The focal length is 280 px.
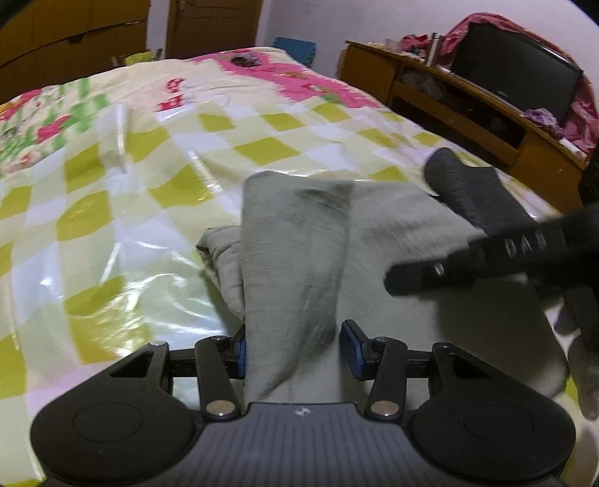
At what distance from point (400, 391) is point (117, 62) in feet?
6.692

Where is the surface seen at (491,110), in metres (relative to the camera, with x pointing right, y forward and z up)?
(0.819, 0.851, 0.633)

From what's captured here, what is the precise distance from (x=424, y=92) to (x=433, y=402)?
1.244 m

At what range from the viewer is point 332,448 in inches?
1.80

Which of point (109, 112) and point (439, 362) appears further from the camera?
point (109, 112)

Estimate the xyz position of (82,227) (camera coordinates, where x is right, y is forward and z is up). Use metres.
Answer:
(-0.181, 0.176, 0.025)

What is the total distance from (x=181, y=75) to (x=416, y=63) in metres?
0.948

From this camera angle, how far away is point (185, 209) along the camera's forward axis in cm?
22.4

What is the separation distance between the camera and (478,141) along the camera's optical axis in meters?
0.816

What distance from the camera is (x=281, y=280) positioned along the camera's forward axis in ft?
0.398

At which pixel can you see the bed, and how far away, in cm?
(112,210), 19.9 cm

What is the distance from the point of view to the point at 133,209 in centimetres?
20.7

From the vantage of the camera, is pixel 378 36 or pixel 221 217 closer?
pixel 221 217

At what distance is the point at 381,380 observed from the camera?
0.071 metres

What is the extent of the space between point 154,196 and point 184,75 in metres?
0.461

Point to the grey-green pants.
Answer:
(296, 240)

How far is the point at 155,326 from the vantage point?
0.495ft

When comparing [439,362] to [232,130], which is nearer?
[439,362]

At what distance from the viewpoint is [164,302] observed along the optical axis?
0.162 meters
